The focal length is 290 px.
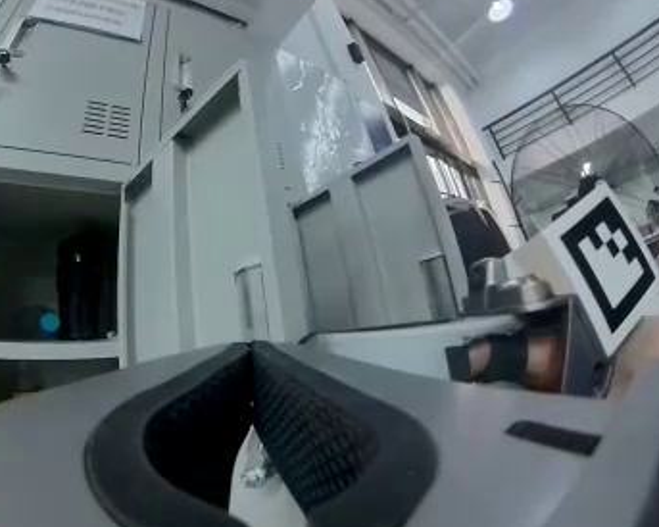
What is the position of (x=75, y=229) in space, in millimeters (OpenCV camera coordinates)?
(-453, -44, 396)

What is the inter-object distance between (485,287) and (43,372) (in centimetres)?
69.3

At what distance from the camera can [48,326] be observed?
13.09 inches

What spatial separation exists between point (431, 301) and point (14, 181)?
1.779ft

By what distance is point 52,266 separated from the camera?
0.420 m

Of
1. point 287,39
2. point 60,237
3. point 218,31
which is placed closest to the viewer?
point 60,237

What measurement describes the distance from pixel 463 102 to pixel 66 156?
6956 millimetres

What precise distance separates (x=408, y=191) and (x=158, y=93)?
416 mm

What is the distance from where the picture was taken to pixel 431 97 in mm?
4861

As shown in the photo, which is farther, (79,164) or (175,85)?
(175,85)

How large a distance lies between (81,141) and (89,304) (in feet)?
0.968

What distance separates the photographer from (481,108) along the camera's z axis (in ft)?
18.398

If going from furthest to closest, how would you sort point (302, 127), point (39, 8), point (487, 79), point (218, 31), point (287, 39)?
1. point (487, 79)
2. point (287, 39)
3. point (302, 127)
4. point (218, 31)
5. point (39, 8)

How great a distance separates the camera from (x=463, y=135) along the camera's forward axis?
5.220 meters

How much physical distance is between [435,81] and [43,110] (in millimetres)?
6625

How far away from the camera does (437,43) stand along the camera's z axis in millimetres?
4390

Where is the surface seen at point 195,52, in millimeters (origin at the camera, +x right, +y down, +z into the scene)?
(-247, -411, 429)

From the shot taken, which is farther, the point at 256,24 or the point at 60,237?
the point at 256,24

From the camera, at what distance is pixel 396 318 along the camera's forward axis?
1.277 feet

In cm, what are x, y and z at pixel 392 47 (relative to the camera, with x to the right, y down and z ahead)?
(125.8, -351.9, 413.7)

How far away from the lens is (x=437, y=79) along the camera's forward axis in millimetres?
5205

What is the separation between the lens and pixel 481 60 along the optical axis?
5.154m

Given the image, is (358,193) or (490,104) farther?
(490,104)
